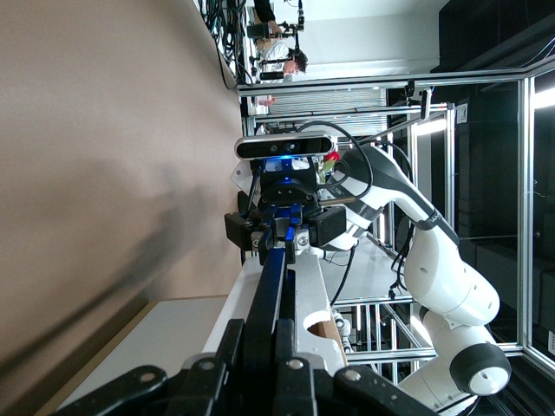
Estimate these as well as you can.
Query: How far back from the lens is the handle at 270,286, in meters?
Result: 0.177
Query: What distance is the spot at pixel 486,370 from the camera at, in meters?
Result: 0.560
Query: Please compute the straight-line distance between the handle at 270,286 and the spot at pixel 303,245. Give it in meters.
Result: 0.146
